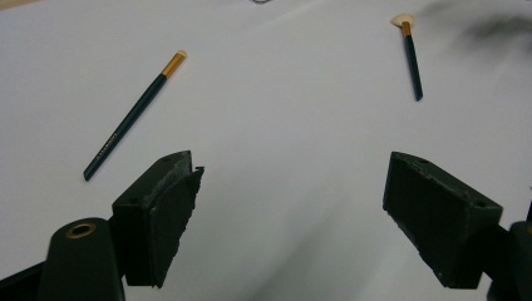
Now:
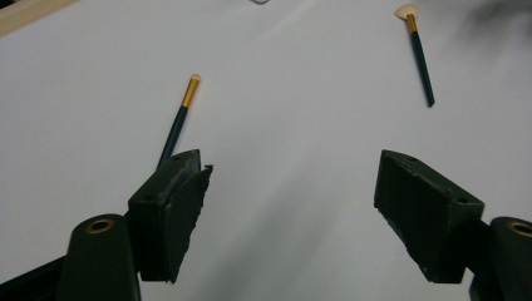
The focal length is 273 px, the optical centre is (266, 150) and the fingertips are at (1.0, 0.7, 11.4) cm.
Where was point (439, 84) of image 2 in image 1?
[429, 81]
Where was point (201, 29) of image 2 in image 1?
[197, 17]
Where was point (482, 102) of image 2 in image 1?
[475, 102]
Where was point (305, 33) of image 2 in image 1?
[299, 29]
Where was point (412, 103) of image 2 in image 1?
[401, 98]
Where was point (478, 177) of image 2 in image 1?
[465, 170]
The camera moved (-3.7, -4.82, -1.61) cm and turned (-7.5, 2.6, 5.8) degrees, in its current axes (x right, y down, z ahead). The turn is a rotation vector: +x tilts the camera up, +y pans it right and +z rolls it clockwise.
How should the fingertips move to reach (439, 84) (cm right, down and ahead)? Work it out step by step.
Match in image 1: (429, 81)
Lens distortion: small
With the camera's turn undone = (429, 81) rotated by (7.5, -2.6, -5.8) degrees = (410, 28)
Parallax in y = 28 - 84 = -56 px
Pixels from centre = 28 - 150 = -122 px
Depth = (focal length × move down - pixels from centre × move ahead) / parallax = (273 × (-4.82) - (-122) × (-1.61)) / (-56) = (-1315.86 - 196.42) / (-56) = -1512.28 / (-56) = 27.0 cm
Right of the camera ≈ 17.3 cm
Down from the camera ≈ -6.6 cm
From the fingertips = (right, down, depth) - fingertips = (17.3, -6.6, 27.0) - (1.0, 0.7, 11.4) = (16.3, -7.3, 15.6) cm
Between the fingers? no
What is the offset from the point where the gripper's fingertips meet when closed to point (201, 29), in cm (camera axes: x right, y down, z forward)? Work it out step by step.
Match in image 1: (197, 17)
Lens distortion: small
With the camera's turn undone = (197, 17) rotated by (7.5, -2.6, -5.8) degrees = (162, -24)
Parallax in y = -24 - 29 = -53 px
Pixels from centre = -24 - 150 = -174 px
Depth = (focal length × move down - pixels from centre × move ahead) / parallax = (273 × (-4.82) - (-174) × (-1.61)) / (-53) = (-1315.86 - 280.14) / (-53) = -1596 / (-53) = 30.1 cm
Right of the camera = (x - centre x) × depth / focal length = (201 - 266) × 30.1 / 273 = -7.2 cm
Down from the camera = (y - centre y) × depth / focal length = (29 - 150) × 30.1 / 273 = -13.3 cm
From the fingertips = (right, down, depth) - fingertips = (-7.2, -13.3, 30.1) - (1.0, 0.7, 11.4) = (-8.2, -14.0, 18.7) cm
Between the fingers? no
